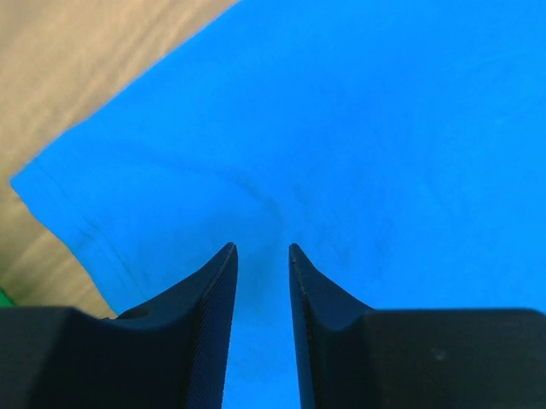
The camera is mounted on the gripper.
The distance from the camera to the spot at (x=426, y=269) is 185mm.
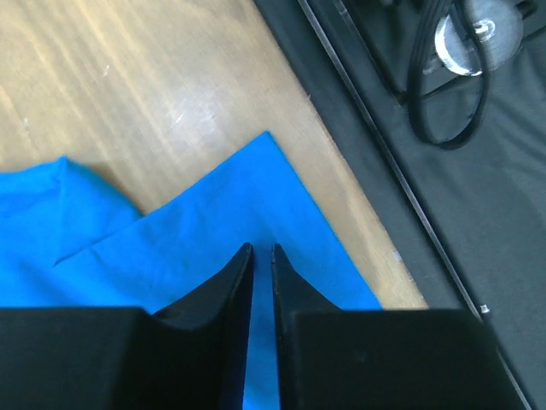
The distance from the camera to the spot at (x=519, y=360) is 146mm.
